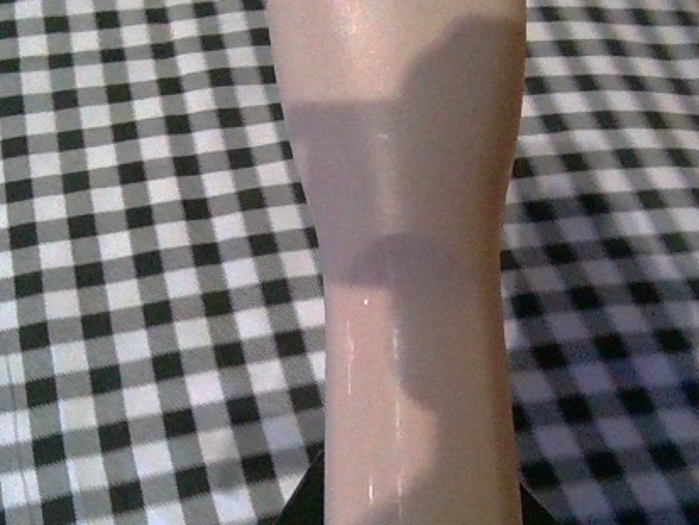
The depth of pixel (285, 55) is 9.6 centimeters.
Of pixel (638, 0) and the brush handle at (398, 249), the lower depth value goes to the brush handle at (398, 249).
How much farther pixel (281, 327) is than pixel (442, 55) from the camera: 13.4 centimeters.
